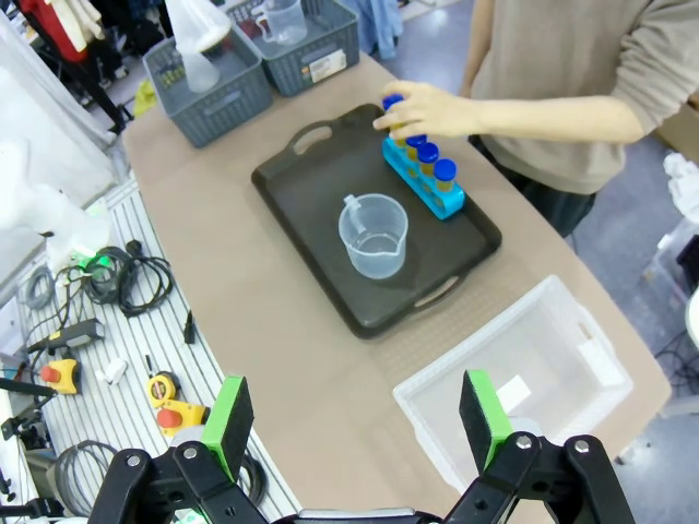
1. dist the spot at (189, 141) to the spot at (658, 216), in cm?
It comes to 201.5 centimetres.
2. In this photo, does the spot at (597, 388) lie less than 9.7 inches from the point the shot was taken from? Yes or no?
No
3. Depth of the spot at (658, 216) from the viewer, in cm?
Looks like 153.0 centimetres.
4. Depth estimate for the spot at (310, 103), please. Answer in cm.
Around 80.0 centimetres.
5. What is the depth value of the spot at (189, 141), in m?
I'd estimate 0.763 metres.
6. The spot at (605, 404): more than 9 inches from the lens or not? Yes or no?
Yes
